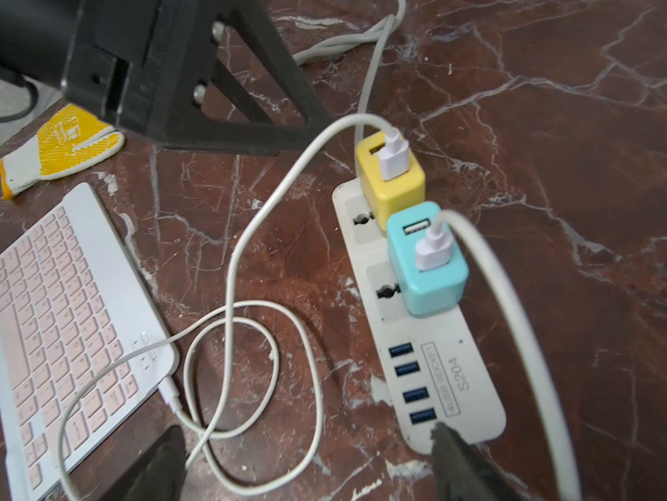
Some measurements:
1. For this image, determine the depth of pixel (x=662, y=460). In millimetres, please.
159
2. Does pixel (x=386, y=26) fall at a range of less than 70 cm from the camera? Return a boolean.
True
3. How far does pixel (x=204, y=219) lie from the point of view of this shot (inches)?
10.7
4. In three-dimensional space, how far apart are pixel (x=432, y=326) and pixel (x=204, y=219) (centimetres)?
20.9
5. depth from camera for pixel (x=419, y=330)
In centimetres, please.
17.2
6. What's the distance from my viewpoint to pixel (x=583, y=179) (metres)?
0.223
